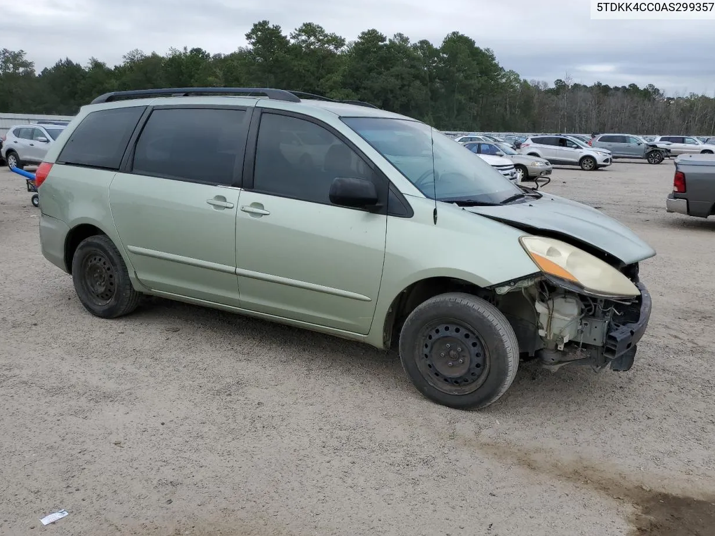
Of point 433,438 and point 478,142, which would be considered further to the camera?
point 478,142

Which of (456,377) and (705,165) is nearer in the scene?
(456,377)

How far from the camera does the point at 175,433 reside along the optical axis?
12.4ft

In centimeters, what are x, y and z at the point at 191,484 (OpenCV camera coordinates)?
(-82, 107, 327)

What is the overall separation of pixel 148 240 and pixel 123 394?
1389 mm

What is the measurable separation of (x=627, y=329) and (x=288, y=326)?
2725 millimetres

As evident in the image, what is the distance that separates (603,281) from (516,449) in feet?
3.52

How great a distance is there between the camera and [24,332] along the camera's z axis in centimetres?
542

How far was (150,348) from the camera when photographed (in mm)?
5082

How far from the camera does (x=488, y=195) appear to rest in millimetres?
4593

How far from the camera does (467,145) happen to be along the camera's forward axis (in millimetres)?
23004

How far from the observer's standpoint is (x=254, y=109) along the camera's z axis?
191 inches

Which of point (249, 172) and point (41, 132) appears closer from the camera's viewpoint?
point (249, 172)

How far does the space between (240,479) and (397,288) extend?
4.92ft

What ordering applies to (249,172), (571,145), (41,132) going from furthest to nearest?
(571,145)
(41,132)
(249,172)

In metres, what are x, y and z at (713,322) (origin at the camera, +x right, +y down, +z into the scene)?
(3.28, 0.50, 6.14)

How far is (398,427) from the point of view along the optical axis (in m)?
3.91

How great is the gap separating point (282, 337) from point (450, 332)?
1.80m

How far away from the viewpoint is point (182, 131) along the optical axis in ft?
16.9

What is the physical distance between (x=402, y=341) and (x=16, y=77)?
292 ft

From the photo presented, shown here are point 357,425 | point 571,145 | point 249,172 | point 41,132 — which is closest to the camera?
point 357,425

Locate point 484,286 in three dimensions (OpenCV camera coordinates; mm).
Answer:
(735, 107, 3850)

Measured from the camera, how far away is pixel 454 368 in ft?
13.3
